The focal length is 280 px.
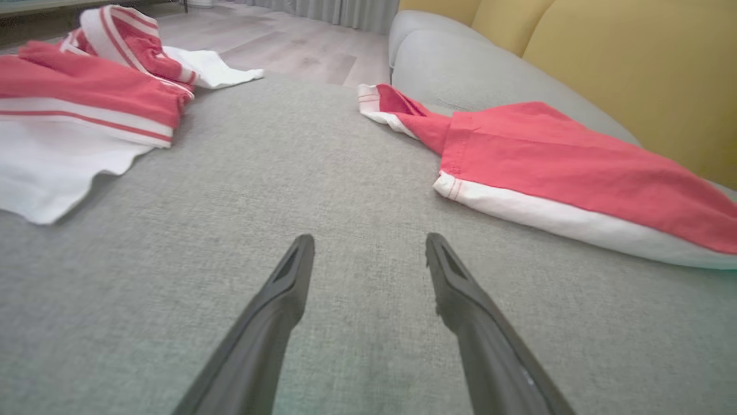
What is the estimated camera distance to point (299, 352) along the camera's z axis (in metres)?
0.12

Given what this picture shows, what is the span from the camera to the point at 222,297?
0.13 metres

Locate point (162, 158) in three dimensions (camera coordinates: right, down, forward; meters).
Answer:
(-0.142, -0.043, 0.190)

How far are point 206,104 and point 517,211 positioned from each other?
28.3cm

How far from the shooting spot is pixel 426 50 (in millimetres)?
914

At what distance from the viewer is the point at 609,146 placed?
226 mm

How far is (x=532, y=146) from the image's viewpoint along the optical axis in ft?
0.74

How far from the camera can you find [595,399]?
131mm

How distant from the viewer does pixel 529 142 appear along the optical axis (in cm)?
22.7

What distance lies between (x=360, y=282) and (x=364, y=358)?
0.123ft

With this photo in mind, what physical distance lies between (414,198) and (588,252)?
12.9 cm

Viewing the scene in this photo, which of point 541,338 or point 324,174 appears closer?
point 541,338

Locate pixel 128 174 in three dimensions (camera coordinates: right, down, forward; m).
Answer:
(-0.153, -0.029, 0.174)

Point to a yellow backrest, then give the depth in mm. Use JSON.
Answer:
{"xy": [633, 70], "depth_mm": 747}

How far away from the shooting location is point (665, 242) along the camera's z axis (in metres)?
0.19

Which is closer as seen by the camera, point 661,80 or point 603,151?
point 603,151

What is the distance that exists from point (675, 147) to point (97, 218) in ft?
3.19

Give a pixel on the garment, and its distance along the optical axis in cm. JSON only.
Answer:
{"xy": [576, 167], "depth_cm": 21.1}
